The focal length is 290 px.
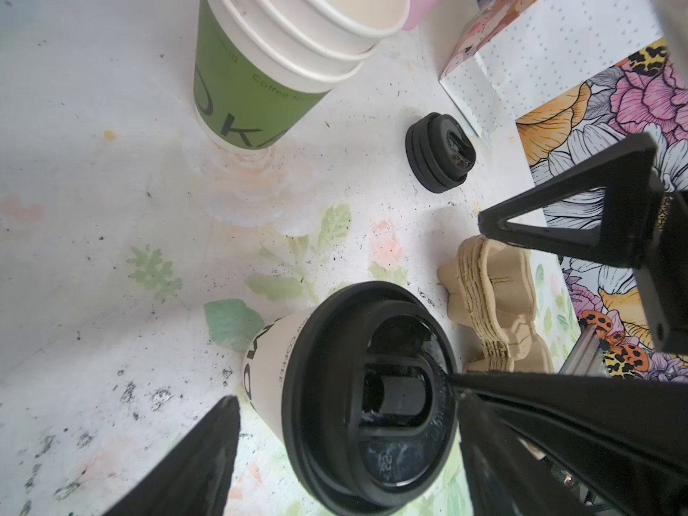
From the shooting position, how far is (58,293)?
0.16 m

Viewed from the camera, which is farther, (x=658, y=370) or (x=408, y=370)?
(x=658, y=370)

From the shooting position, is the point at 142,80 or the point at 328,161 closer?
the point at 142,80

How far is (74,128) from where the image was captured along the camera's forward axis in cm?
17.1

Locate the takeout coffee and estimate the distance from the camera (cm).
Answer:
[368,392], 10.9 cm

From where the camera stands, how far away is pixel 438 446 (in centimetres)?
12.4

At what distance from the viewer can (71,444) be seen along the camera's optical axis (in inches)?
5.94

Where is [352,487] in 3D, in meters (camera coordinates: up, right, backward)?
(-0.075, 0.003, -0.103)

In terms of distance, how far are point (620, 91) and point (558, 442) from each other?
681 mm

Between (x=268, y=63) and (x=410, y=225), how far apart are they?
0.23 metres

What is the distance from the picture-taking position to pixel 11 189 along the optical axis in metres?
0.15

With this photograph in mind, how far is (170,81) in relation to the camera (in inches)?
8.07

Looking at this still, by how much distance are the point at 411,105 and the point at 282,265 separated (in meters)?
0.27

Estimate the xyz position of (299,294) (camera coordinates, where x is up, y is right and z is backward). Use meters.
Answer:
(-0.027, -0.036, -0.234)

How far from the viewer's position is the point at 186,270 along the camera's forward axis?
192 mm

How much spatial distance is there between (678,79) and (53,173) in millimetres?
793

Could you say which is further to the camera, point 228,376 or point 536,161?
point 536,161

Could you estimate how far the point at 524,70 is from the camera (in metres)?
0.36
